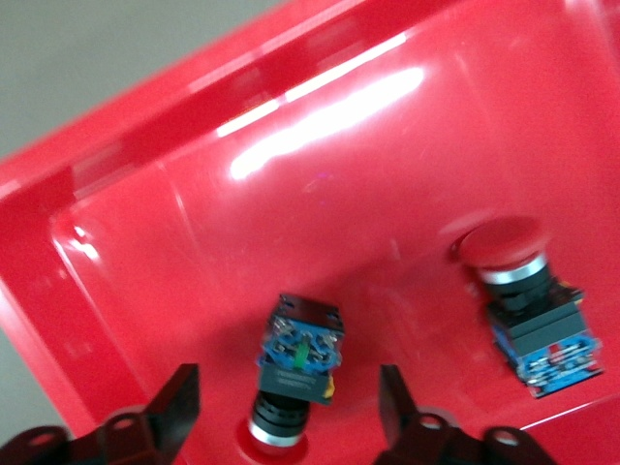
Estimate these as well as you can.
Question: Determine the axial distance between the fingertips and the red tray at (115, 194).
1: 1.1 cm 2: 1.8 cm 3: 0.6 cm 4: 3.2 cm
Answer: 4: 3.2 cm

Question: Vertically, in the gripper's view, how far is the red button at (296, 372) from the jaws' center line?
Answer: Up by 0.4 cm.

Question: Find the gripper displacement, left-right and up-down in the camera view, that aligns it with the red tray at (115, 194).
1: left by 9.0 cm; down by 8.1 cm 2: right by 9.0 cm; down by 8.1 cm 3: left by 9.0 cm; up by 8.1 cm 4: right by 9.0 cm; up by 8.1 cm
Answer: 3: left by 9.0 cm; up by 8.1 cm

